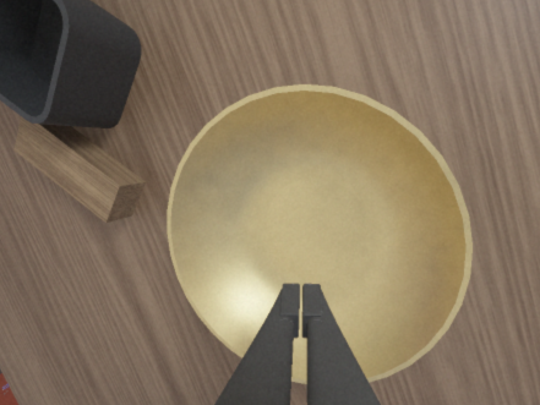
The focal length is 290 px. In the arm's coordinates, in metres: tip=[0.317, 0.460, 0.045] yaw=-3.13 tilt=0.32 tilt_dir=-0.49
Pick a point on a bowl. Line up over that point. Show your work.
Bowl: at (321, 223)
Where the gripper would land: (334, 238)
Gap right in the image ≈ -0.010 m
Gap up in the image ≈ 0.010 m
Image right, in the arm's axes = (cos(yaw), sin(yaw)) = (cos(-3.13), sin(-3.13)) = (-1.000, -0.012)
Image up, in the arm's axes = (-sin(yaw), cos(yaw)) = (0.012, -1.000)
Move = gap right × image right + gap up × image up = -0.010 × (-1.000, -0.012) + 0.010 × (0.012, -1.000) = (0.010, -0.010) m
New position = tip + move = (0.317, 0.460) + (0.010, -0.010) = (0.327, 0.450) m
Distance to move = √(0.010² + (-0.010)²) = 0.014 m
Already lined up (within 0.02 m)? 0.014 < 0.02, so yes
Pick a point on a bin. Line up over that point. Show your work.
Bin: at (26, 38)
Where the gripper would land: (334, 238)
Gap right in the image ≈ -0.264 m
Gap up in the image ≈ 0.146 m
Image right, in the arm's axes = (cos(yaw), sin(yaw)) = (cos(-3.13), sin(-3.13)) = (-1.000, -0.012)
Image up, in the arm's axes = (-sin(yaw), cos(yaw)) = (0.012, -1.000)
Move = gap right × image right + gap up × image up = -0.264 × (-1.000, -0.012) + 0.146 × (0.012, -1.000) = (0.266, -0.143) m
New position = tip + move = (0.317, 0.460) + (0.266, -0.143) = (0.583, 0.317) m
Distance to move = √(0.266² + (-0.143)²) = 0.302 m
Already lined up (within 0.02 m)? 0.302 ≥ 0.02, so no
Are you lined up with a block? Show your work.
Block: at (80, 169)
Where the gripper would land: (334, 238)
Gap right in the image ≈ -0.205 m
Gap up in the image ≈ 0.042 m
Image right, in the arm's axes = (cos(yaw), sin(yaw)) = (cos(-3.13), sin(-3.13)) = (-1.000, -0.012)
Image up, in the arm's axes = (-sin(yaw), cos(yaw)) = (0.012, -1.000)
Move = gap right × image right + gap up × image up = -0.205 × (-1.000, -0.012) + 0.042 × (0.012, -1.000) = (0.206, -0.040) m
New position = tip + move = (0.317, 0.460) + (0.206, -0.040) = (0.523, 0.420) m
Distance to move = √(0.206² + (-0.040)²) = 0.210 m
Lined up (within 0.02 m)? 0.210 ≥ 0.02, so no
